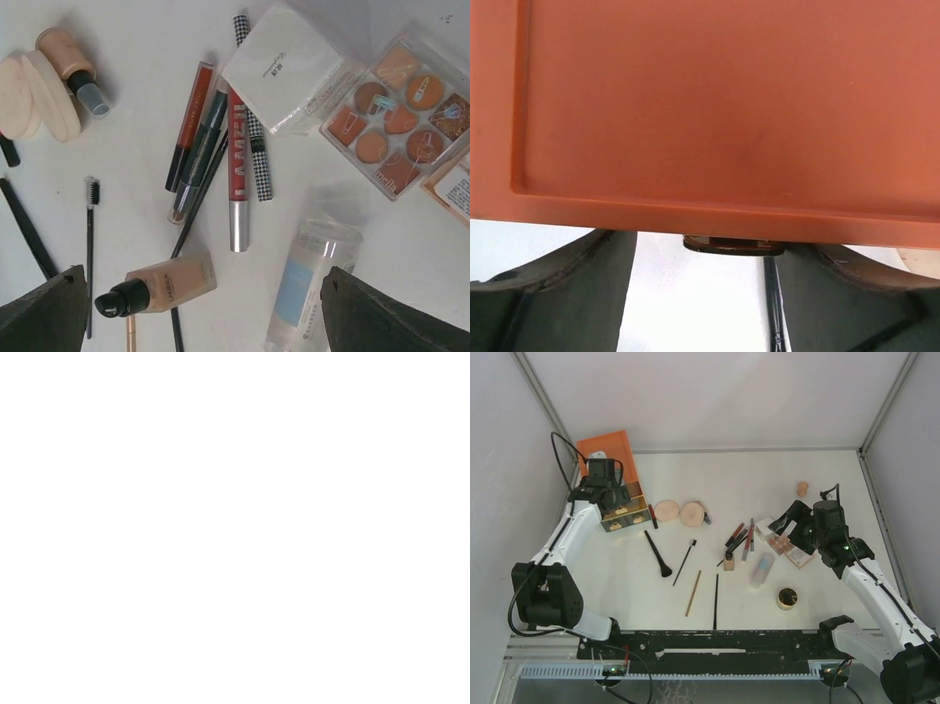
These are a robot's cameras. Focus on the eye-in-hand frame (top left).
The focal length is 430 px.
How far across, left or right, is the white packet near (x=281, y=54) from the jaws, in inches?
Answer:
1.6 in to the right
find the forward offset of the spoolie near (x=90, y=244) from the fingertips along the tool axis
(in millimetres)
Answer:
182 mm
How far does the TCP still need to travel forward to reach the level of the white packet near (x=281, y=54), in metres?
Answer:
0.142 m
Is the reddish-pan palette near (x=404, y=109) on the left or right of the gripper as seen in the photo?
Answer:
Right
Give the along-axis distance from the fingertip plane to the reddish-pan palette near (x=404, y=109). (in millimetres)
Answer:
120 mm
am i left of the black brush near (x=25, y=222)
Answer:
No
